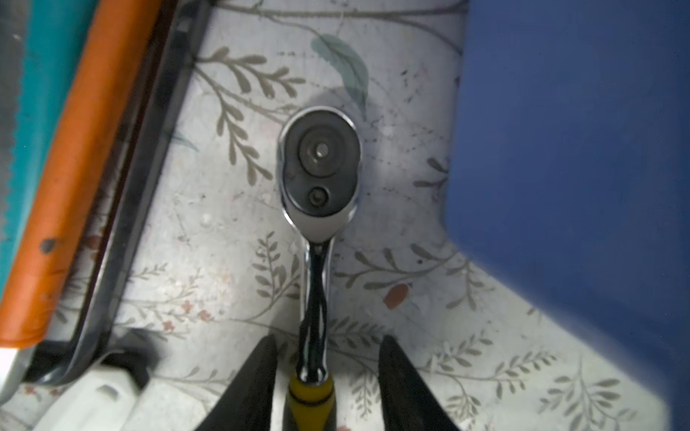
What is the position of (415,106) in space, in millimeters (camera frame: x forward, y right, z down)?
(85, 23, -34)

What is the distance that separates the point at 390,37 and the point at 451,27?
2.0 centimetres

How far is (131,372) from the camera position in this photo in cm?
8.0

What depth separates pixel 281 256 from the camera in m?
0.09

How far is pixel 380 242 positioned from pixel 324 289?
0.085 feet

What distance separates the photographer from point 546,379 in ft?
0.39

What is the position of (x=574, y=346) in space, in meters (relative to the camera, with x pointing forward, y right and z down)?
(0.117, 0.098, 0.052)

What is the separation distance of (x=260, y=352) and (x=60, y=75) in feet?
0.30

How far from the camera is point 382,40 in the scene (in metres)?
0.08

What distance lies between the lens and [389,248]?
95 mm

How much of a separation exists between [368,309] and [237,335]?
5.0 cm

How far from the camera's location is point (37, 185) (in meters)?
0.06

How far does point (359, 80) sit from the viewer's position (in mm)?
81

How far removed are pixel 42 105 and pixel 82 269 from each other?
1.94 inches

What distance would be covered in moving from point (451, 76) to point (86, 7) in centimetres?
10.5

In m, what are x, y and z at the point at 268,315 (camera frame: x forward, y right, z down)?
(0.093, -0.029, 0.035)

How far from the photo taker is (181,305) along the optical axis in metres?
0.09

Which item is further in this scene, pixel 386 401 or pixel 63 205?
pixel 386 401

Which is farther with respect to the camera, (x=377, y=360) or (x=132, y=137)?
(x=377, y=360)

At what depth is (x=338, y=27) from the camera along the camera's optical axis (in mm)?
77

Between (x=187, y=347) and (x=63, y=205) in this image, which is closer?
(x=63, y=205)
